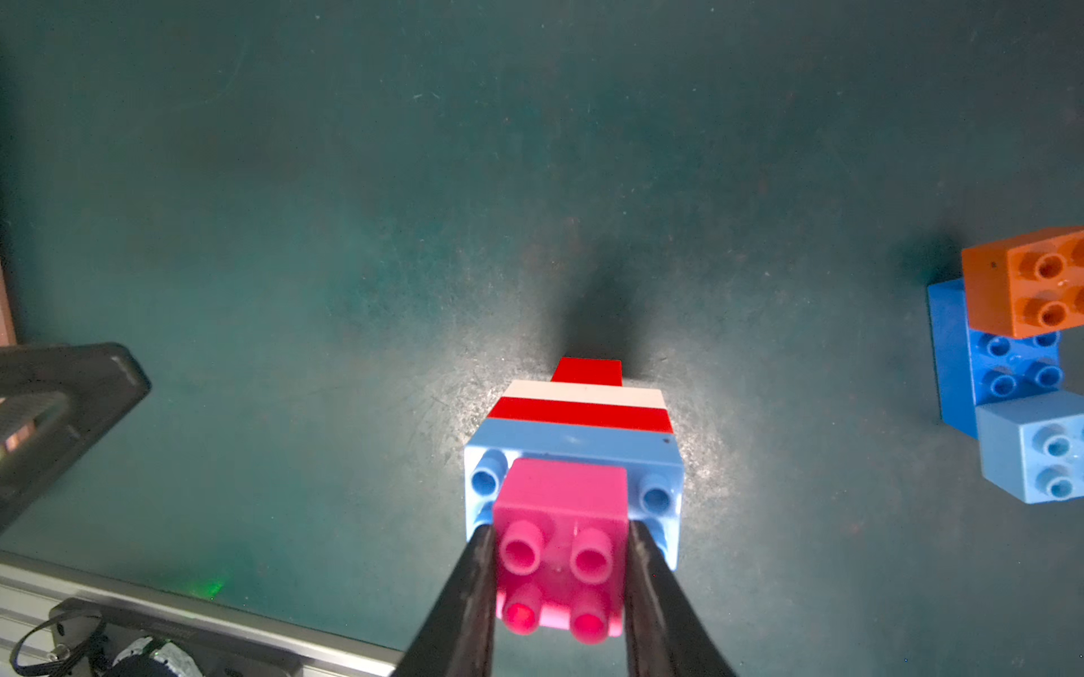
<question>To crop the blue brick located at (991, 368) out of the photo while keeping the pink brick located at (562, 504), which edge should you trim from: top or bottom?</question>
<answer>top</answer>
<question>Suppose a cable pulls the pink brick located at (562, 504) and the blue brick located at (991, 368) toward the lens at the same speed. Does the pink brick located at (562, 504) arrive first?</question>
<answer>yes</answer>
<question>If you scanned the image starting at its right edge, which would you reach last, the pink brick located at (562, 504) or the blue brick located at (991, 368)?</question>
<answer>the pink brick</answer>
<question>Of the blue brick located at (991, 368) or the pink brick located at (562, 504), which would a left-moving sweep hit last?</question>
<answer>the pink brick</answer>
